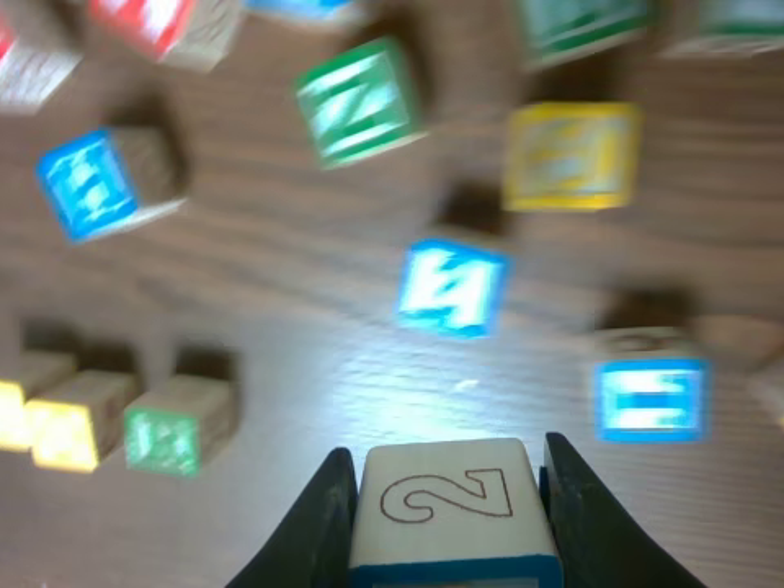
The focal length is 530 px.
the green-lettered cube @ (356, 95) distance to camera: 0.162 m
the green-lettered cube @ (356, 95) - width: 0.035 m
